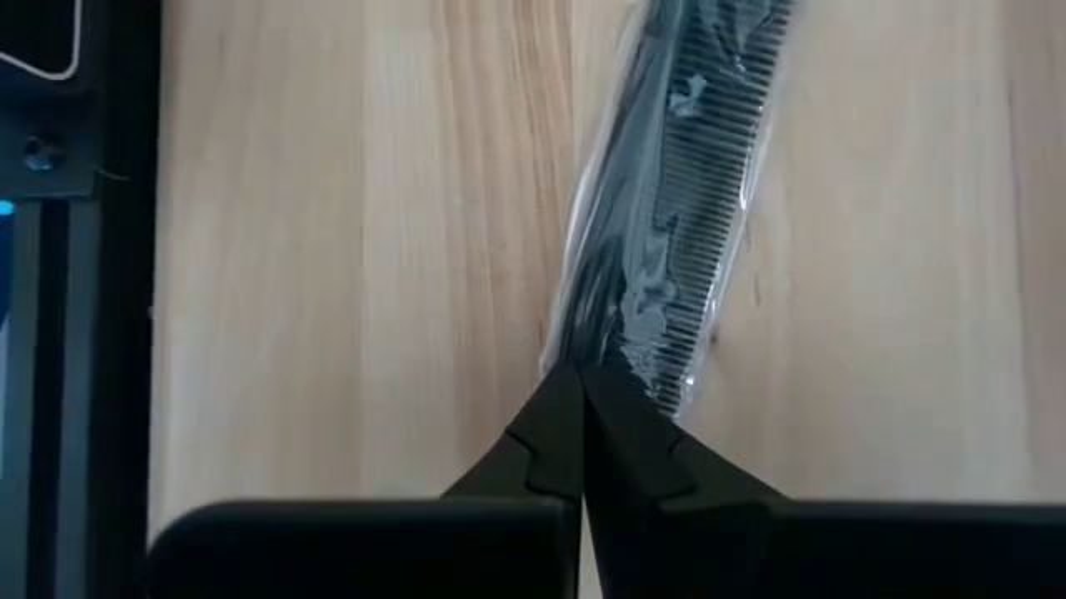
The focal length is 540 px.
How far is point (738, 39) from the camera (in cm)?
10.9
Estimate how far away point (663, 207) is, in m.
0.108
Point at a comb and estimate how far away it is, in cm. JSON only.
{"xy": [672, 188], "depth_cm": 10.8}
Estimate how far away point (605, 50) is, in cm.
11.2
